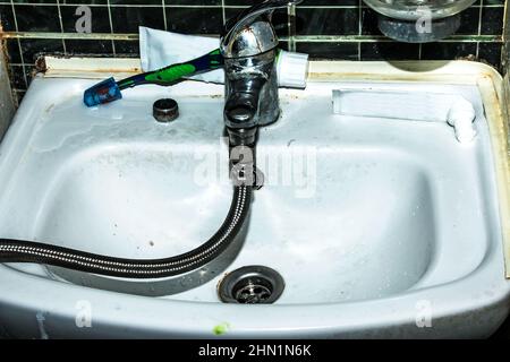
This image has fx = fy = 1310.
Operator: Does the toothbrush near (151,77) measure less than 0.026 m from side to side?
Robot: Yes
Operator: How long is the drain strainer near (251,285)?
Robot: 0.07 m
